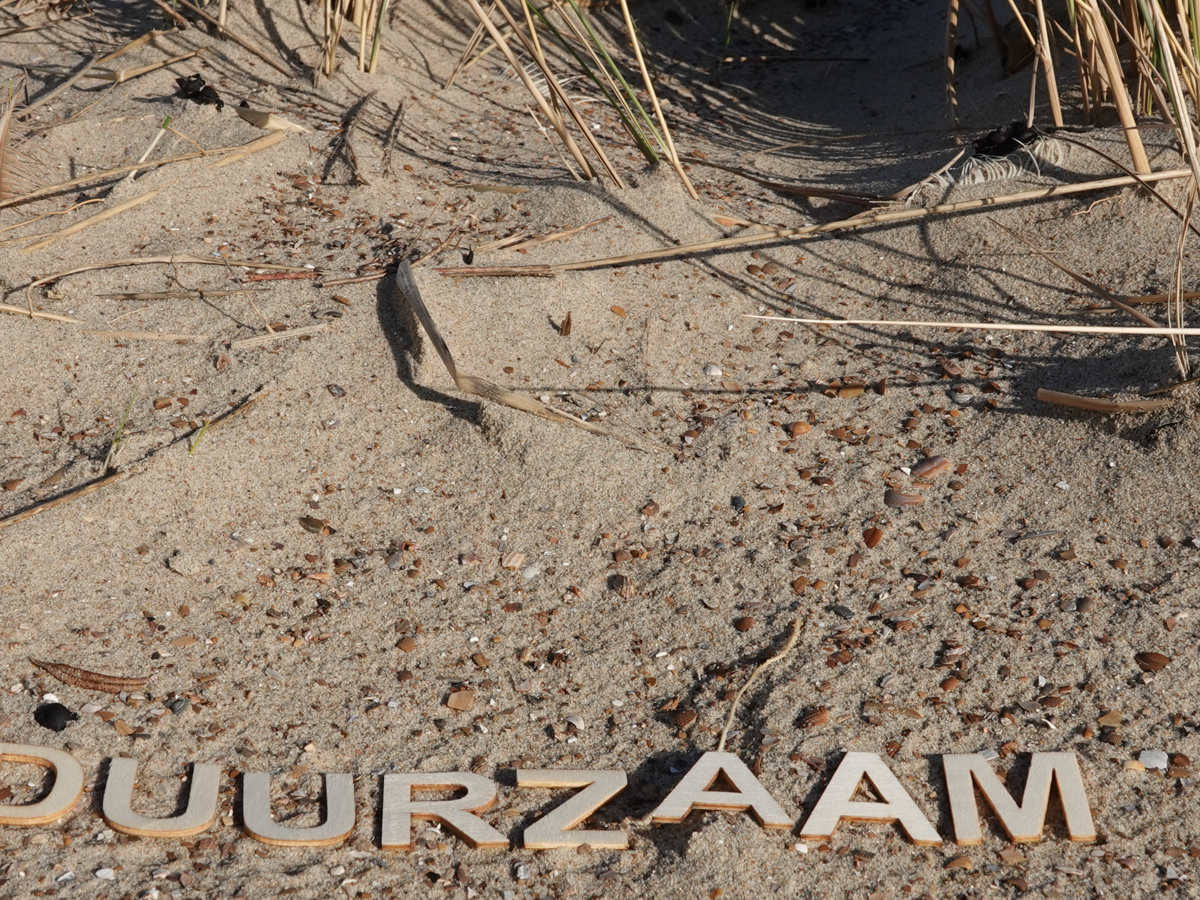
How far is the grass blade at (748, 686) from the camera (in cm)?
95.7
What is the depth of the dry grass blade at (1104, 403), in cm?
122.0
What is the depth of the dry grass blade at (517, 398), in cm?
128.7
